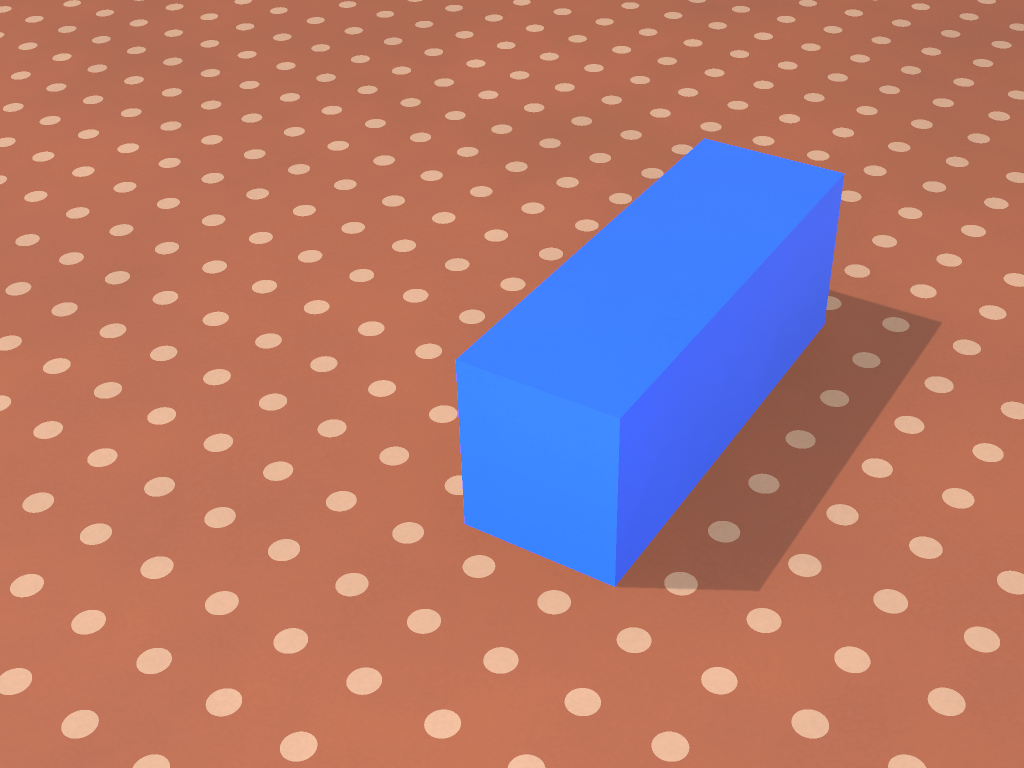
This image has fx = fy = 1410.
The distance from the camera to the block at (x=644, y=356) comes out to twenty-three centimetres.
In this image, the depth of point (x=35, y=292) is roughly thirty-two centimetres.
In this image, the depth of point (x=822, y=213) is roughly twenty-seven centimetres.
